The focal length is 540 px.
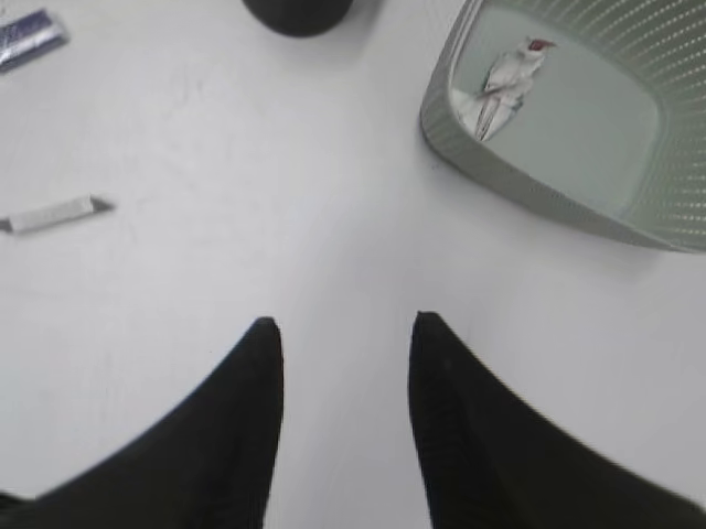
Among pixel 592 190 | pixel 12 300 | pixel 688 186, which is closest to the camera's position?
pixel 12 300

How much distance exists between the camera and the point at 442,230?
37.7 centimetres

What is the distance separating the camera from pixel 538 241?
0.393 metres

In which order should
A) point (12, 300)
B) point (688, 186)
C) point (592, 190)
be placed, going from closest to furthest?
point (12, 300) → point (688, 186) → point (592, 190)

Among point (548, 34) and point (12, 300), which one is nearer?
point (12, 300)

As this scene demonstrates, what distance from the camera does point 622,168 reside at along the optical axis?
404mm

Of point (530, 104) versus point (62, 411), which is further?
point (530, 104)

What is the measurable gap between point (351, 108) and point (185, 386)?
210 millimetres

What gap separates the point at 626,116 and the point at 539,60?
0.094m

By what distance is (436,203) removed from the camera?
0.376 m

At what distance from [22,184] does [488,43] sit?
0.312 metres

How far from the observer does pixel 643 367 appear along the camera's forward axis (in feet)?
1.356

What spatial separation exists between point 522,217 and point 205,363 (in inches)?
9.43

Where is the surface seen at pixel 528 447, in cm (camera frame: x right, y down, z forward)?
(2.3, 2.7, 7.1)

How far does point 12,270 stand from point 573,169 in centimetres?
37.5

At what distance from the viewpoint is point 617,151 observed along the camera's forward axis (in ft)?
1.321

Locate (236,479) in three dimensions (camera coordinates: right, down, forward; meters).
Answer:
(-0.016, 0.032, 0.074)

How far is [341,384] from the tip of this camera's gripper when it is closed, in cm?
25.4

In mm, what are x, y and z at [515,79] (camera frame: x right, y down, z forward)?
(106, -109, 361)

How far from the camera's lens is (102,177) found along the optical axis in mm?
331

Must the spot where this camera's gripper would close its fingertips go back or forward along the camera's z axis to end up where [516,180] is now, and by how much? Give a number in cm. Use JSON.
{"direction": "forward", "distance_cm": 19.5}

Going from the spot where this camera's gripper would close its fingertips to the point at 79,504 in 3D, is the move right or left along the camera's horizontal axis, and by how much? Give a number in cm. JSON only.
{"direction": "left", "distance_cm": 2.8}

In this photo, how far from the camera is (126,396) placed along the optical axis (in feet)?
1.111

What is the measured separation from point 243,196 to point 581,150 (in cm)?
24.5

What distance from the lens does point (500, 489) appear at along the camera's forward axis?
0.200 feet

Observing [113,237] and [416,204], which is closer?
[113,237]

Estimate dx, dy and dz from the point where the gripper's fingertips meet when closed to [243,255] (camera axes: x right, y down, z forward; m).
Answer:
(-0.071, -0.018, 0.228)
